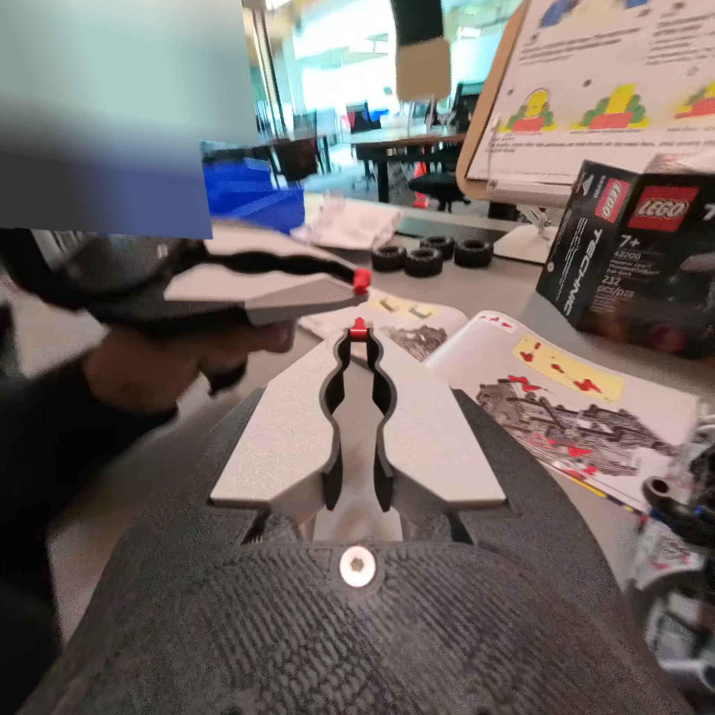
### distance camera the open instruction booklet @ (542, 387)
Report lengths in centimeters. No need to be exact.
25

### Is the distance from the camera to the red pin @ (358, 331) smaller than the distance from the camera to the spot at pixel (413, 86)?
Yep

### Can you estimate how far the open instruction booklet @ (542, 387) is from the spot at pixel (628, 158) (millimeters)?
276

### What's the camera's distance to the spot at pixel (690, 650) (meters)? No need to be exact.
0.10

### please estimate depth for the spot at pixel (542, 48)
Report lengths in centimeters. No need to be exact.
36

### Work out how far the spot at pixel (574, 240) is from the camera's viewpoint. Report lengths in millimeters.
306

